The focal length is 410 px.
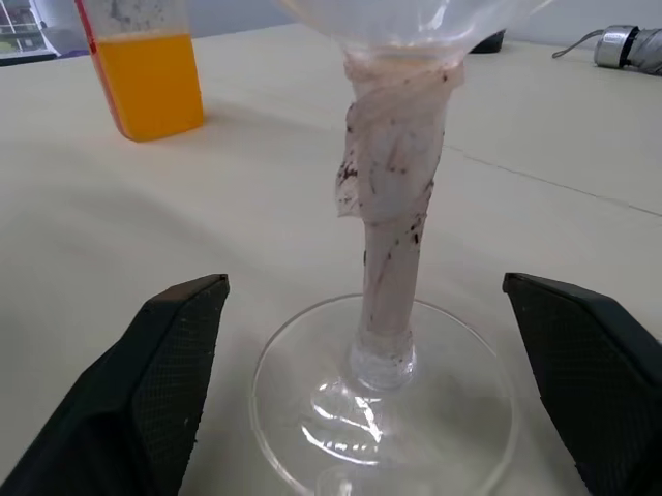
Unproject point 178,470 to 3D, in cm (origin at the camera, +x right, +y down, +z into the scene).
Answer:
(-2.5, 3.9, 7.0)

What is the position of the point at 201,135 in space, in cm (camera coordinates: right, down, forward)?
(-9.4, -8.4, 30.9)

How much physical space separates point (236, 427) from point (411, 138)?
3.20 inches

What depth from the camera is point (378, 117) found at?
66 millimetres

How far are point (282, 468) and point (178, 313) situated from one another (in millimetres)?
47

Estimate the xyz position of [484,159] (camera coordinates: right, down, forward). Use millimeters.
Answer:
(92, -51, 237)

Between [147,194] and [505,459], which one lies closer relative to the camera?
[505,459]

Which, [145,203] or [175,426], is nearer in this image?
[175,426]

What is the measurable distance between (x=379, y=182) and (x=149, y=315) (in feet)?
0.153

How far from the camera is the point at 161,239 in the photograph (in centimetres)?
18.3

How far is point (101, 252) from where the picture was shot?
6.94 inches

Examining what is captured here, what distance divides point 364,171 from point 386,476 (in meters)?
0.068

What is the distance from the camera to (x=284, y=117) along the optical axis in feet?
1.091

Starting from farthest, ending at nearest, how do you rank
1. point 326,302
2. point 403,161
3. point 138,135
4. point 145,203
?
point 138,135 → point 145,203 → point 326,302 → point 403,161

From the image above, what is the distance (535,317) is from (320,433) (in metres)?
0.058

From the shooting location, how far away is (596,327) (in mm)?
68

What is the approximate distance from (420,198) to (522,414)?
0.219 ft

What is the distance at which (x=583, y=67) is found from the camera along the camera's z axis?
42.1 cm

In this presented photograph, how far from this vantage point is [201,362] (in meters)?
0.082

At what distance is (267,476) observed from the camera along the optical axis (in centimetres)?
9.1

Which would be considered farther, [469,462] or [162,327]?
[469,462]

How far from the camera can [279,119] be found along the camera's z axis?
328mm

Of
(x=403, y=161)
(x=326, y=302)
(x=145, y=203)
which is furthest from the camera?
(x=145, y=203)
